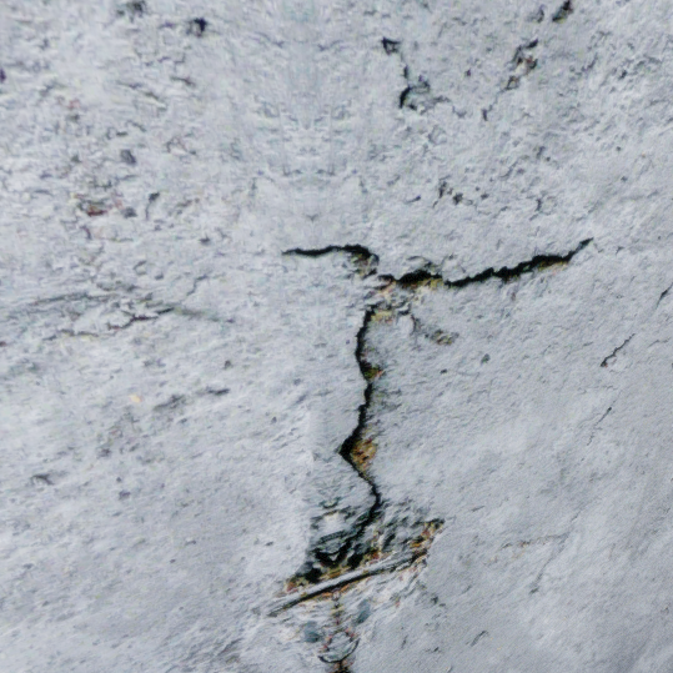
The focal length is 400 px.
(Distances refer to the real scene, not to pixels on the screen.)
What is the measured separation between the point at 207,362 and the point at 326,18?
95cm

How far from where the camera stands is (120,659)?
143 centimetres

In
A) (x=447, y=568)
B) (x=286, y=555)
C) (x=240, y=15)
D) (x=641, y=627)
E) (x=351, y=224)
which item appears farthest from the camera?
(x=641, y=627)

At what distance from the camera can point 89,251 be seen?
40.2 inches

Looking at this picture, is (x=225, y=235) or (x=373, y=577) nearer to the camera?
(x=225, y=235)

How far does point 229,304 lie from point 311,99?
1.91 feet

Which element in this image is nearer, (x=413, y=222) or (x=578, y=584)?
(x=413, y=222)

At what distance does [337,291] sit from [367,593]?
143cm

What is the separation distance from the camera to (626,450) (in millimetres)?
2110

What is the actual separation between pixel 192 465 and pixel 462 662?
2.20 meters

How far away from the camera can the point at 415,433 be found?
156cm

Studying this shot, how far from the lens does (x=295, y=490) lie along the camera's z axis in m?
1.45

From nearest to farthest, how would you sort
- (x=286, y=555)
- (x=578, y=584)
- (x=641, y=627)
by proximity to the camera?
(x=286, y=555)
(x=578, y=584)
(x=641, y=627)

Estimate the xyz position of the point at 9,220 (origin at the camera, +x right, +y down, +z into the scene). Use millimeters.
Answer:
(-733, -258, 953)

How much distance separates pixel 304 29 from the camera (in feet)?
3.35

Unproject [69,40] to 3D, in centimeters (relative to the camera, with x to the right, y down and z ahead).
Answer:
(-55, -61, 90)

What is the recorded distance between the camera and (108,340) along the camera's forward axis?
1093 mm

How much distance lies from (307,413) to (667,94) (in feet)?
5.67

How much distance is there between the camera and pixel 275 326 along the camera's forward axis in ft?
4.04

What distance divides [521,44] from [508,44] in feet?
0.15

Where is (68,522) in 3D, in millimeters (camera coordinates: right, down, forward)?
(-804, 562, 1212)

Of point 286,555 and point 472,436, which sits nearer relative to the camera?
point 286,555

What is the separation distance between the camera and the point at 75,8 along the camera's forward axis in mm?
884
